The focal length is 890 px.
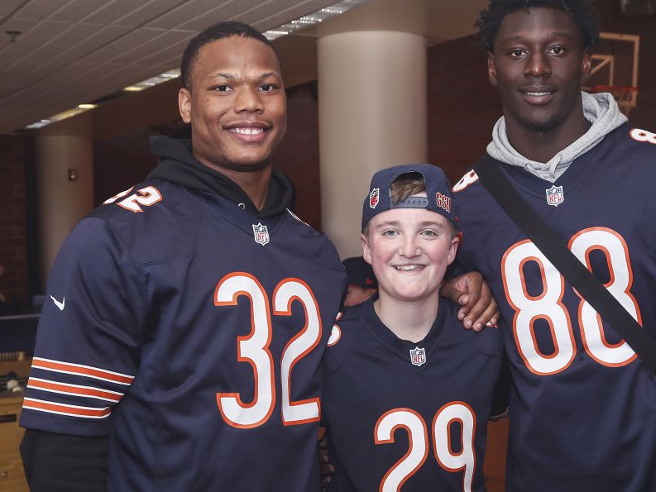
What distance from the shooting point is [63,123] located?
11.7 meters

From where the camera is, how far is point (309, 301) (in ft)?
5.88

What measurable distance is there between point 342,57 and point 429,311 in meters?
5.03

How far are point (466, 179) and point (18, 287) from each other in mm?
12010

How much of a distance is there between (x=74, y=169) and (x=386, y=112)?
23.9 ft

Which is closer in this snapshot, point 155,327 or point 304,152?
point 155,327

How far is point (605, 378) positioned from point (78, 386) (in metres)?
0.98

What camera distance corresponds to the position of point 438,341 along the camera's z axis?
1.97 metres

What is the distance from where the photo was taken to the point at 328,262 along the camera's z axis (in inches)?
74.4

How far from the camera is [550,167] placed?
183cm

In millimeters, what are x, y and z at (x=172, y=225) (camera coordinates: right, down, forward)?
(-289, -39, 1689)

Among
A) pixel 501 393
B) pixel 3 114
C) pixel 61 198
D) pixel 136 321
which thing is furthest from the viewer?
pixel 61 198

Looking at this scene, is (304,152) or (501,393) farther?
(304,152)

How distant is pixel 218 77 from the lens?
5.72ft

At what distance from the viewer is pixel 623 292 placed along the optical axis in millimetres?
1721

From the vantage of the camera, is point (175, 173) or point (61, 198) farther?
point (61, 198)

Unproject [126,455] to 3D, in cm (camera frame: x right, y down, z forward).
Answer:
(-37, 39, 169)

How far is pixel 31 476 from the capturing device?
5.16ft

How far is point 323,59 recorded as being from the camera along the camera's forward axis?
6887mm

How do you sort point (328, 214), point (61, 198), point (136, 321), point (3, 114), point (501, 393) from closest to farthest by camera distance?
point (136, 321), point (501, 393), point (328, 214), point (3, 114), point (61, 198)

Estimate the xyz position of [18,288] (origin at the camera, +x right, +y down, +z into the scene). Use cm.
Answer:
(-440, 61, 1305)

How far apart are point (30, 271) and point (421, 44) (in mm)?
8420

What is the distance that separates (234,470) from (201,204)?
513 millimetres
